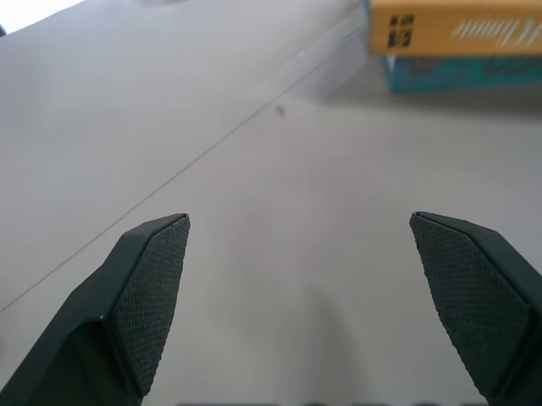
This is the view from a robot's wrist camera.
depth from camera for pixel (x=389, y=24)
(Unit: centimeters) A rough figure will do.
Roughly 19 cm.
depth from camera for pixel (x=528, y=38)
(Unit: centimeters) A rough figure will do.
Roughly 18 cm.
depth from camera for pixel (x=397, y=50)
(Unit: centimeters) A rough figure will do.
Roughly 20 cm.
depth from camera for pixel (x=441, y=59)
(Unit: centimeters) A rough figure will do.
Roughly 20 cm.
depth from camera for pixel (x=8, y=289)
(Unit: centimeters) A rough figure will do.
Roughly 16 cm.
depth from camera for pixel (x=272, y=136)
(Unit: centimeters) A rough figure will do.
Roughly 20 cm.
